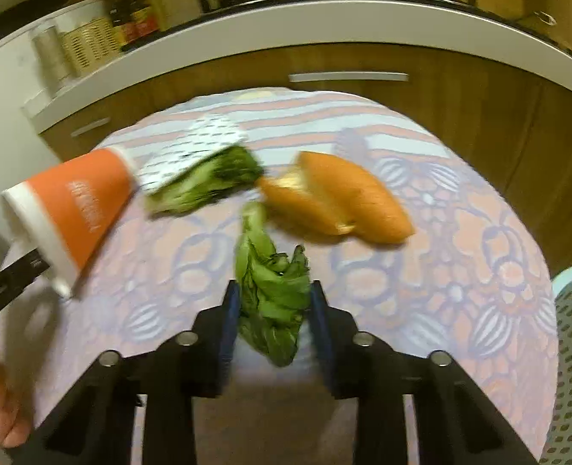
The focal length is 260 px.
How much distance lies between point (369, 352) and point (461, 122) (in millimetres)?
357

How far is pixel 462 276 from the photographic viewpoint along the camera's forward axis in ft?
0.398

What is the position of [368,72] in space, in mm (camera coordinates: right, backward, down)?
(101, -262, -191)

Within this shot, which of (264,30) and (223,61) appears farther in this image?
(223,61)

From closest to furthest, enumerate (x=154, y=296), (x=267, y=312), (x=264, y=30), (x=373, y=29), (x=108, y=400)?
(x=108, y=400) → (x=267, y=312) → (x=154, y=296) → (x=373, y=29) → (x=264, y=30)

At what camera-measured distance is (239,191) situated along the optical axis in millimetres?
189

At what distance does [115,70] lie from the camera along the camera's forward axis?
0.280 m

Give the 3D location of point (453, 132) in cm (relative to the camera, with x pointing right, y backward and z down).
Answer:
(24.1, -29.9, -14.1)

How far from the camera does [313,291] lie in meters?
0.114

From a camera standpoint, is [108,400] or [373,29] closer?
[108,400]

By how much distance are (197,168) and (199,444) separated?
17.1cm

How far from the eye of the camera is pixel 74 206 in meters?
0.141

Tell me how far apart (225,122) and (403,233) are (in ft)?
0.502

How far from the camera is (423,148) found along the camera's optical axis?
0.181 metres

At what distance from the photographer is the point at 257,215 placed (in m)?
0.153

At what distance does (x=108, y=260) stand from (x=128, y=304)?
0.050m

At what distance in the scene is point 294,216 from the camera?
14.5 centimetres

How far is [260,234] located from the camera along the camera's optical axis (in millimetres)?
143

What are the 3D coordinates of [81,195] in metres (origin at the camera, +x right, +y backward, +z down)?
(-0.150, -0.149, -0.027)

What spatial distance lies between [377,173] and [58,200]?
224 mm

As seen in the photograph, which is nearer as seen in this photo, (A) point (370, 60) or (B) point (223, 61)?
(A) point (370, 60)

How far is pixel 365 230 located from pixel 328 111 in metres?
0.144

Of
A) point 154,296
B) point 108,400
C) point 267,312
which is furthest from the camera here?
point 154,296
